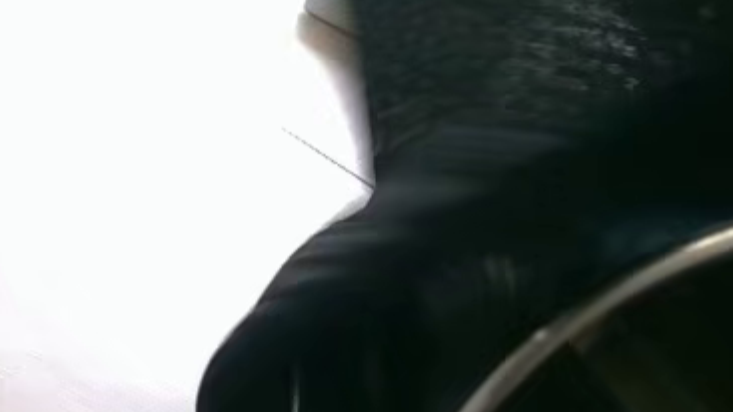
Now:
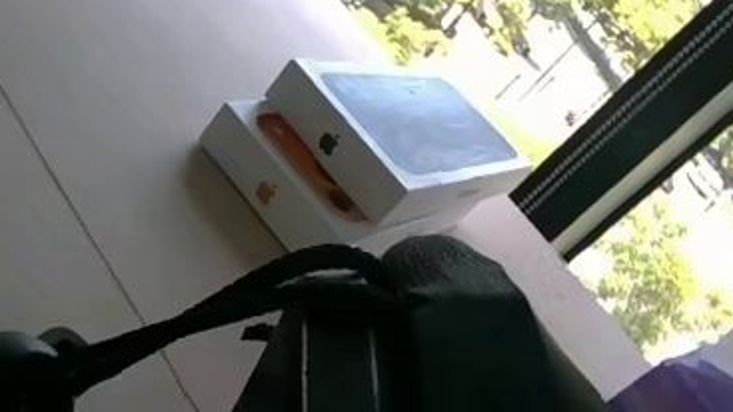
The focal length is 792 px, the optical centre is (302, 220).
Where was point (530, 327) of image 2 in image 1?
on the gripper
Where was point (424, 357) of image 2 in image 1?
on the gripper
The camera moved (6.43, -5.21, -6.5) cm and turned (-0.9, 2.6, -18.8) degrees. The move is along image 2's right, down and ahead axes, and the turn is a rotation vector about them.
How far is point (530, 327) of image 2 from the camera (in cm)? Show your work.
Same point in image 1: it moves with the camera, so can't triangulate
Depth ≈ 7.1 cm
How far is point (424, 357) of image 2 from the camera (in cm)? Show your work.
Same point in image 1: it moves with the camera, so can't triangulate
Depth ≈ 6.7 cm
